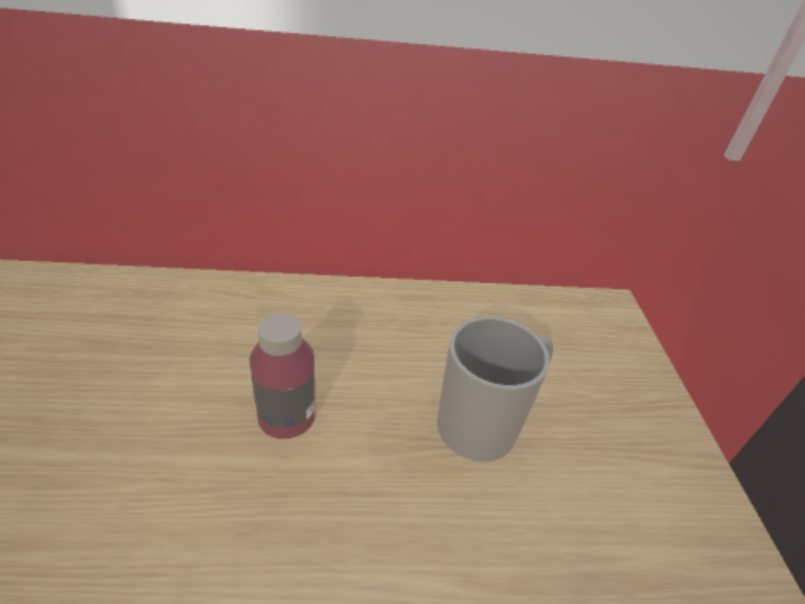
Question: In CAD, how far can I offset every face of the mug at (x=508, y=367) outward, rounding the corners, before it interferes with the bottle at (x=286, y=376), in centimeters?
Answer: 10 cm.

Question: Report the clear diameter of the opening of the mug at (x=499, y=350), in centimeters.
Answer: 7 cm.

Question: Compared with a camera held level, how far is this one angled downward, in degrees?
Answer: 40 deg.

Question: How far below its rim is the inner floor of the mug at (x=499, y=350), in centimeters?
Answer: 9 cm.

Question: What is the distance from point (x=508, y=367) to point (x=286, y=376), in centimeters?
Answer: 18 cm.

